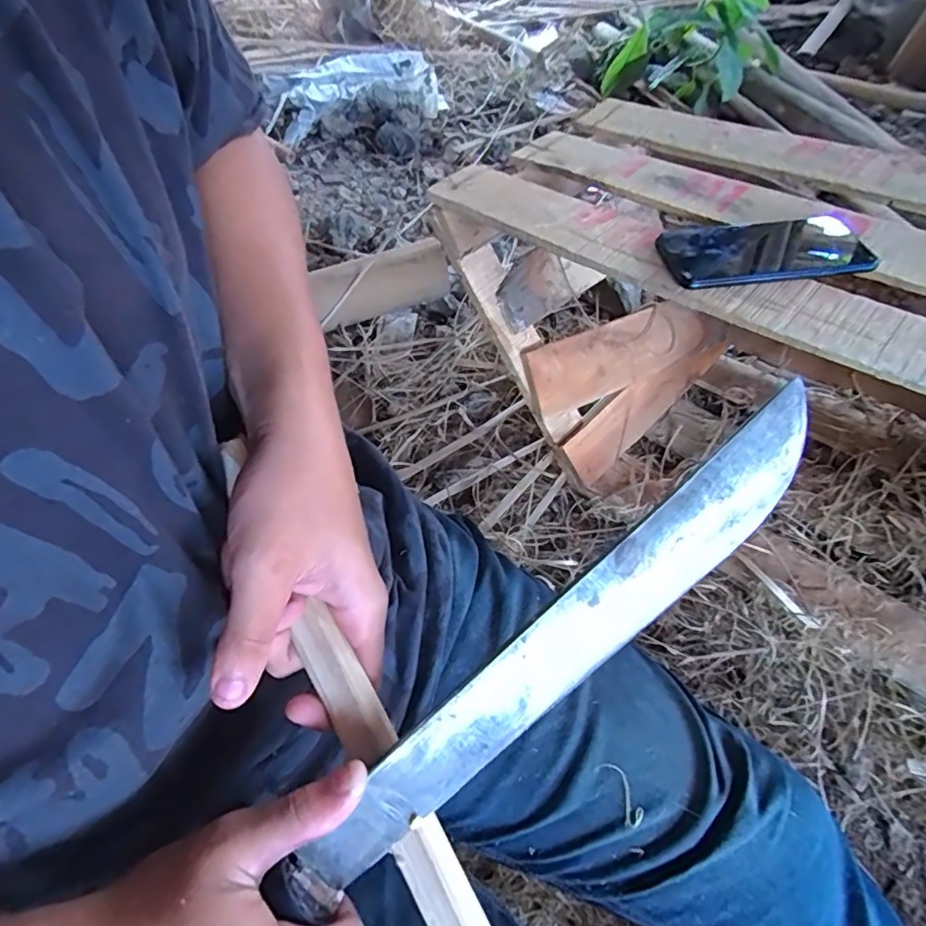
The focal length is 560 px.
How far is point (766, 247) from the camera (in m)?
0.446
